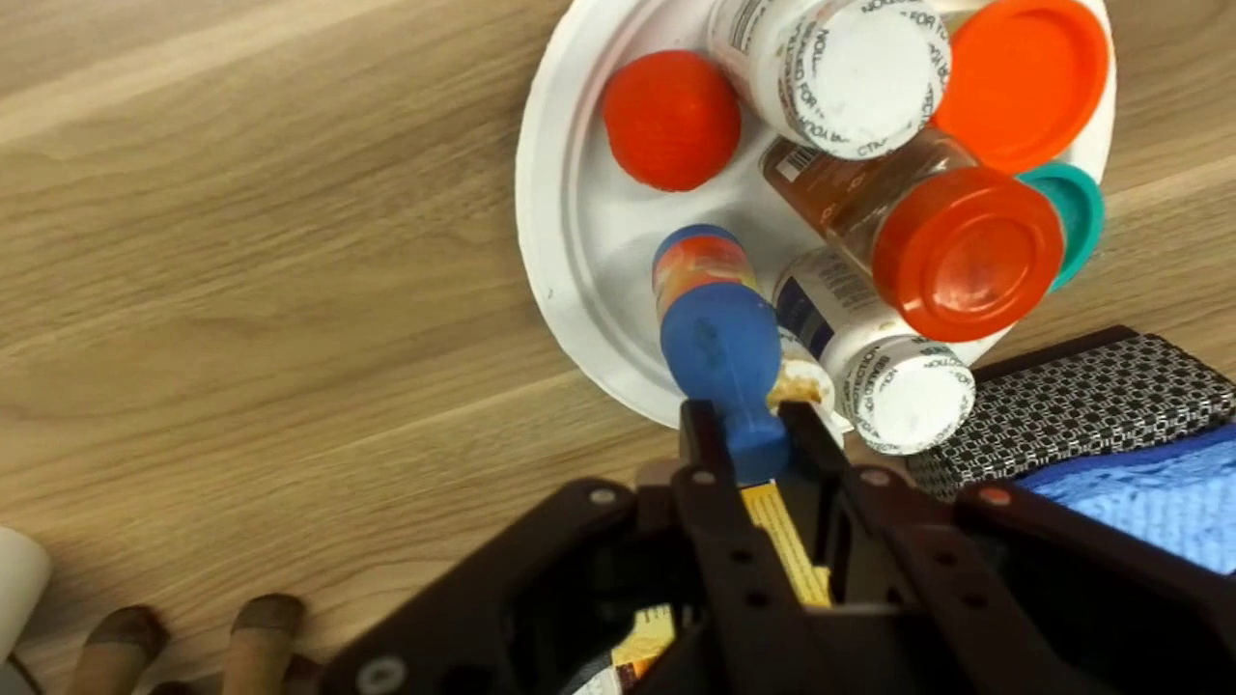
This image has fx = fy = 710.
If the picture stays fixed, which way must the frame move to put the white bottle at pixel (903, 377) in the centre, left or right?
right
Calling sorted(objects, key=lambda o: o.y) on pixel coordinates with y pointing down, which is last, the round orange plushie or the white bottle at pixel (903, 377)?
the white bottle
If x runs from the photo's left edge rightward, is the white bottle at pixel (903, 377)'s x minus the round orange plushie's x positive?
yes
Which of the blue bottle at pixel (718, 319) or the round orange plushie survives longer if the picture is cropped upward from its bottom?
the round orange plushie
